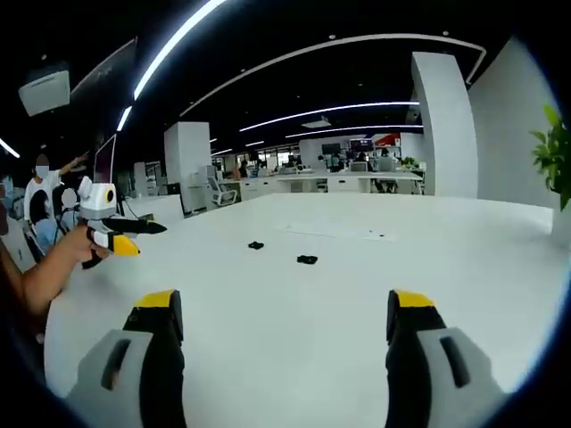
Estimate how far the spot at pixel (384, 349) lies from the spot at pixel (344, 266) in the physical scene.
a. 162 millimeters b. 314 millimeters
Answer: a
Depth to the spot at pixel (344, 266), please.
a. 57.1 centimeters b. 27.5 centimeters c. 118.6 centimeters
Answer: b
